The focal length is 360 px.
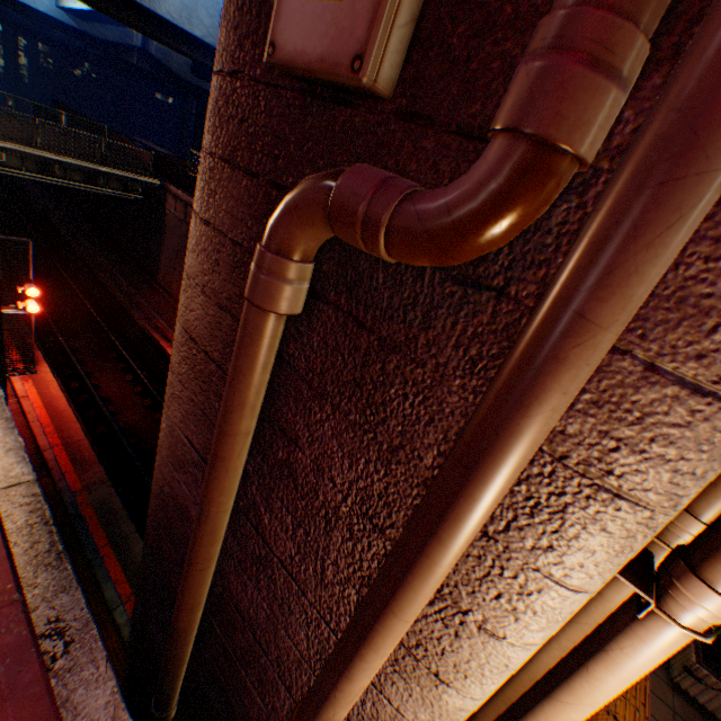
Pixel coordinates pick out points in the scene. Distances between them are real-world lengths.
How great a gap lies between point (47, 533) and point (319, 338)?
3312 mm

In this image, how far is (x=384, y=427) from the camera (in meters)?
1.58

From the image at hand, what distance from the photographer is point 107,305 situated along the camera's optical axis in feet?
68.9

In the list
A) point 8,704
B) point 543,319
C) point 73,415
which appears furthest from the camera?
point 73,415

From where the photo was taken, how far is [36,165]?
60.4 ft

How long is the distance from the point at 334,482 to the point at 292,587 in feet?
2.83

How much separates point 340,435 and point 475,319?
2.84 ft

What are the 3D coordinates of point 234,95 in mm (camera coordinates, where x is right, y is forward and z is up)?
(-679, 1948, 1434)

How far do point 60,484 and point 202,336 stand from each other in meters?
11.0

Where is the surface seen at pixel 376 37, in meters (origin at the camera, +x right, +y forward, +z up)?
(0.05, 1.19, 1.07)

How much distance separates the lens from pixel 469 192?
3.00 ft

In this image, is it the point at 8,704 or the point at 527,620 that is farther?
the point at 8,704

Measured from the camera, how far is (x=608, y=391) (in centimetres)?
106

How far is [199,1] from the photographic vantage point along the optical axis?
15938 millimetres

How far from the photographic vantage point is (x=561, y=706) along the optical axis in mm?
1678

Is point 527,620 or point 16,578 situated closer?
point 527,620

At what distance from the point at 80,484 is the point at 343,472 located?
38.9 ft

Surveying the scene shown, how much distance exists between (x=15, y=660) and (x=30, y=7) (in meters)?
47.2

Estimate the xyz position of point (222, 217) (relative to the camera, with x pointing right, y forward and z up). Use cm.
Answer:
(-83, 216, 85)

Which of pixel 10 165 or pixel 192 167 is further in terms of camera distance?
pixel 192 167

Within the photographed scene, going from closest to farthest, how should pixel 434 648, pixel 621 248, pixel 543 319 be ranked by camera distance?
pixel 621 248 < pixel 543 319 < pixel 434 648

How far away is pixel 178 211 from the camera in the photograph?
20.3 m

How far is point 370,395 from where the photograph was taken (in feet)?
5.29
